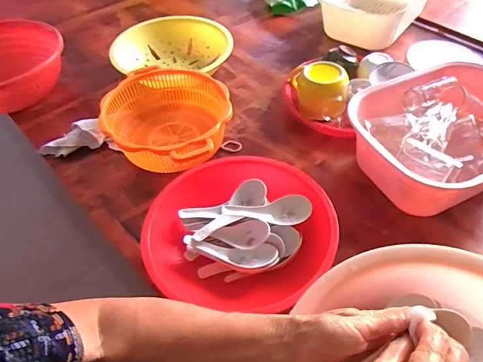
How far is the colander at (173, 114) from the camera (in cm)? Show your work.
Edge pixels: (98, 115), (232, 115)
Physical span ≈ 24.4 cm
Span in pixels = 232 − 98 = 134 px
Focal length ≈ 370 px
Depth = focal length × physical span ÷ span in pixels = 370 × 24.4 ÷ 134 = 67.4 cm
